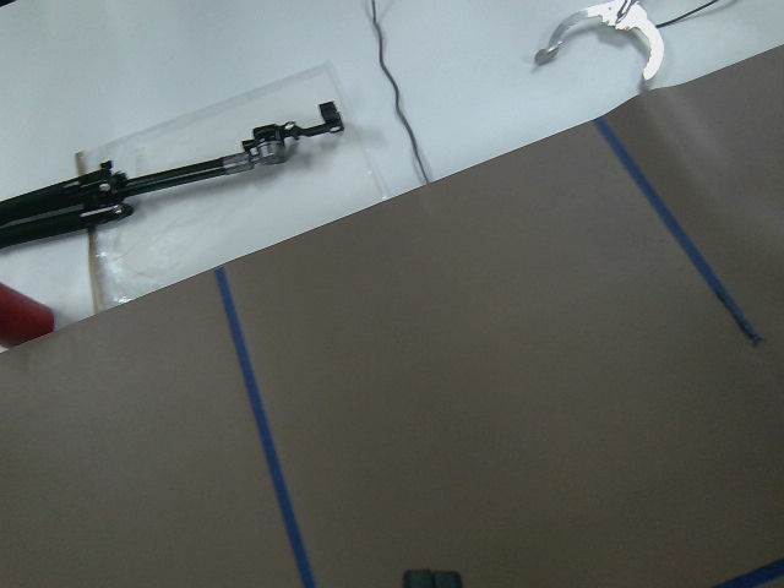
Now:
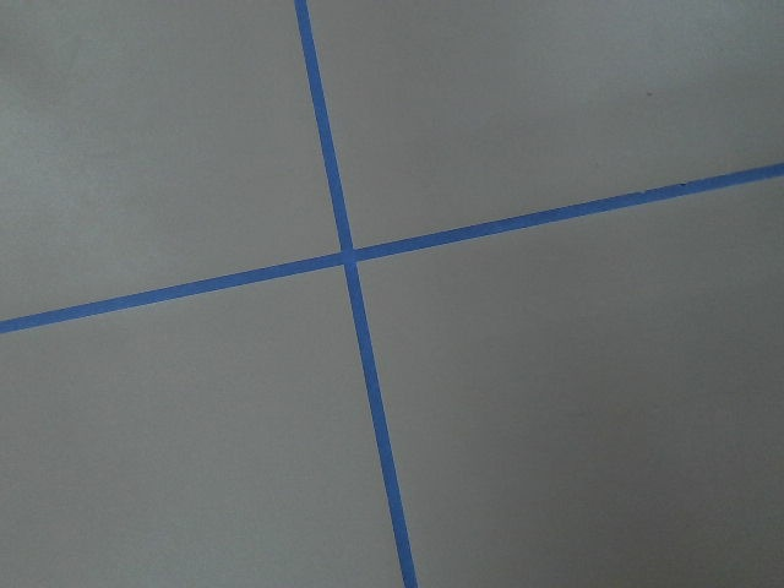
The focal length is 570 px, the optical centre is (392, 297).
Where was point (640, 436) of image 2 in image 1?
out of view
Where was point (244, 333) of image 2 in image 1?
out of view
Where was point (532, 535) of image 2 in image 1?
out of view
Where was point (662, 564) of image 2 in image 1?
out of view
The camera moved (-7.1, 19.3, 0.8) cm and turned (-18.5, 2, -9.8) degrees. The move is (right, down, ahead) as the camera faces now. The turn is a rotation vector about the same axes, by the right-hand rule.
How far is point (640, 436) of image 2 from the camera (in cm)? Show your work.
Same point in image 1: out of view, so can't triangulate
Depth ≈ 42.8 cm
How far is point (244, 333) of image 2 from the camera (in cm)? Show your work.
Same point in image 1: out of view, so can't triangulate
Depth ≈ 45.0 cm
